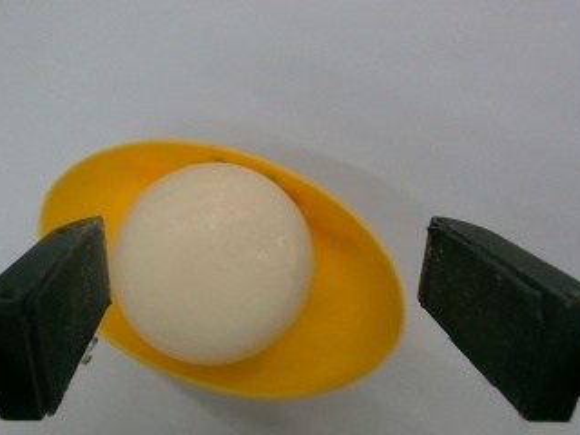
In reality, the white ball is 2.6 in wide.
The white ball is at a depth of 4.8 in.
